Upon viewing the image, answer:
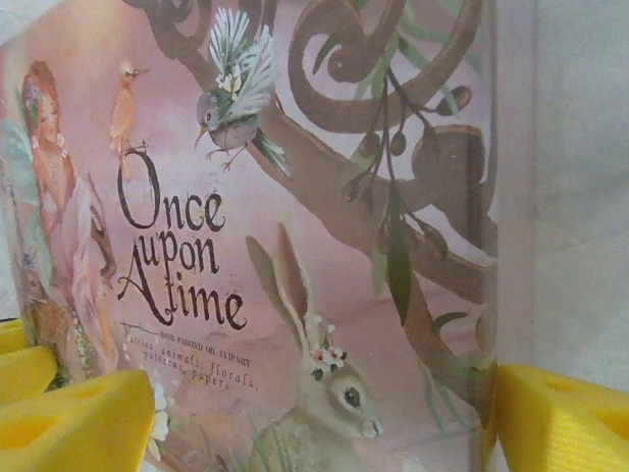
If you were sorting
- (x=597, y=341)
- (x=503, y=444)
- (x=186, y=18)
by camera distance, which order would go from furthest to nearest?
(x=597, y=341)
(x=186, y=18)
(x=503, y=444)

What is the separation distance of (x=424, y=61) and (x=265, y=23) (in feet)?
0.14

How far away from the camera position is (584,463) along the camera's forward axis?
0.203ft

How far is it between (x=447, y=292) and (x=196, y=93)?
86 millimetres

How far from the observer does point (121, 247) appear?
0.15 metres

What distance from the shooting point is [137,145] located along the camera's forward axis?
0.13m

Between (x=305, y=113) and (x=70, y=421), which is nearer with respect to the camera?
(x=70, y=421)

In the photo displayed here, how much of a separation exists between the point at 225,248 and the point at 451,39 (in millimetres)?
77

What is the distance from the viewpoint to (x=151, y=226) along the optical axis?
5.31 inches

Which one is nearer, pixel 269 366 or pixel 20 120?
pixel 269 366

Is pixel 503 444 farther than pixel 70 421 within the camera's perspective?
Yes

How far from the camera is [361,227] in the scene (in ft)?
0.30

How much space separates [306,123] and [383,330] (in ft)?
0.17

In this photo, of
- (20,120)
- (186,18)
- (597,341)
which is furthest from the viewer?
(20,120)

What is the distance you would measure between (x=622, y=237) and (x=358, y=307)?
0.316 feet

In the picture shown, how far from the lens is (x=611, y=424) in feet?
0.22

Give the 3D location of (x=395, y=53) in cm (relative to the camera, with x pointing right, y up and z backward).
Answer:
(1.6, 3.6, -8.0)

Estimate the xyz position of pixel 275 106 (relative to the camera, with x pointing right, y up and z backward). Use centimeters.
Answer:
(-0.9, 3.2, -9.8)

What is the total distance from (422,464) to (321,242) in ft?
0.18

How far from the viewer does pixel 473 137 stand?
75 mm

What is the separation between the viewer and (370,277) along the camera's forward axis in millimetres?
91

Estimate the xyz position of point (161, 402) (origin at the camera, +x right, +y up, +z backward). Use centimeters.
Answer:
(-5.6, -6.1, -14.5)

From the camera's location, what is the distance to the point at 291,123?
0.10 meters
